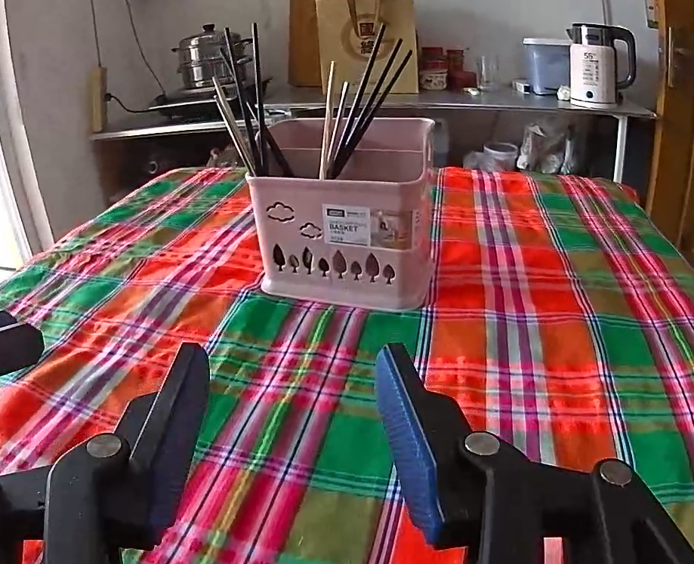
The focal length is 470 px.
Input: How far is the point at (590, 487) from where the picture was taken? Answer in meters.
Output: 0.072 m
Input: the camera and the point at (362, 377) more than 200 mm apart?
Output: yep
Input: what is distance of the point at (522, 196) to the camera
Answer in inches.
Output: 23.3 in
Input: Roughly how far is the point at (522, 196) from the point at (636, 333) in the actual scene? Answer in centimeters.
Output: 31.3 cm
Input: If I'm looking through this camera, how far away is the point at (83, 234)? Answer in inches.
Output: 21.5 in
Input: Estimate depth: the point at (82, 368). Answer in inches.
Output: 12.6 in
